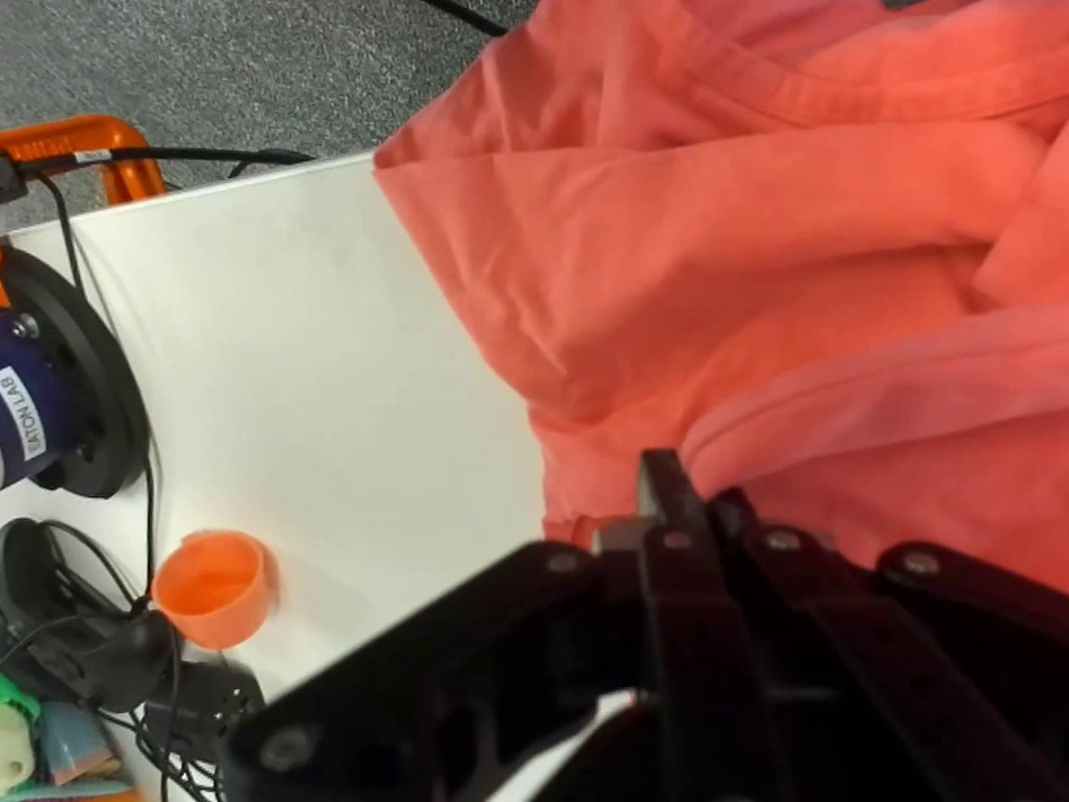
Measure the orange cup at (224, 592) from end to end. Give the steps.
True span ≈ 6.6 cm
Endpoints: (179, 546), (260, 628)
Span in the image = sqrt((260 - 179)^2 + (628 - 546)^2) = 115 px
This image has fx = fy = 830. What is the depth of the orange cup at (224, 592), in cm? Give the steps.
Distance from the camera = focal length * true span / span in the image = 830 * 6.6 / 115 = 47.6 cm
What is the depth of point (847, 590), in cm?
11.1
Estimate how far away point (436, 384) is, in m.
0.359
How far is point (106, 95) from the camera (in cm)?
143.9
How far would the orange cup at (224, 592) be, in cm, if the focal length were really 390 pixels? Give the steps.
Distance from the camera = focal length * true span / span in the image = 390 * 6.6 / 115 = 22.4 cm
